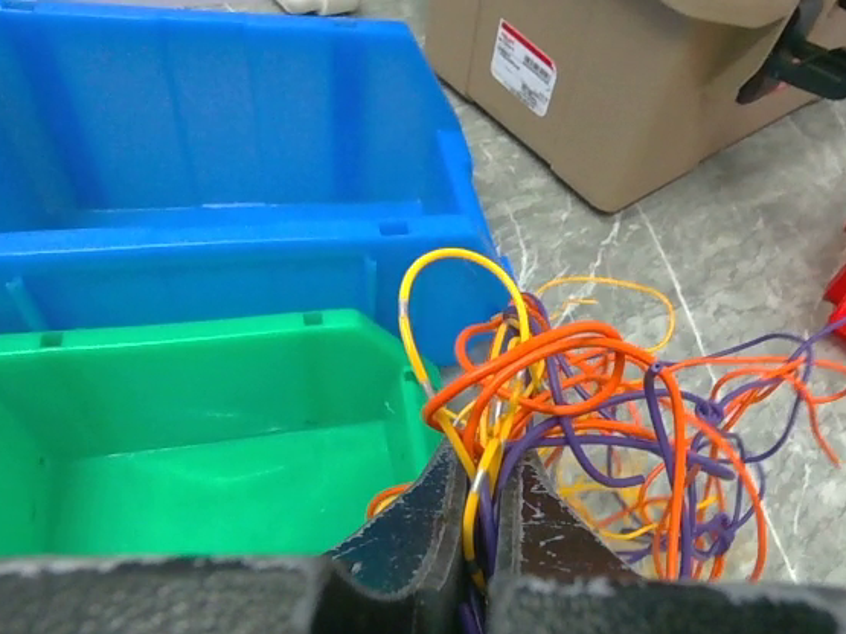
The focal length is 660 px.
[request] In the image, does the green bin at (191, 438) appear up or down from the blue plastic bin at (160, 166)?
[reply] Down
[request] Should the robot shift its gripper right or left to close the space between the gripper and the blue plastic bin at (160, 166)?
[reply] Left
[request] If the camera-carrying gripper advances 15 cm, do the fingertips travel past the point even with the green bin at (191, 438)? True or false?
[reply] True
[request] If the gripper stays put, must the green bin at (191, 438) move to the right to align with it? True or false?
[reply] True
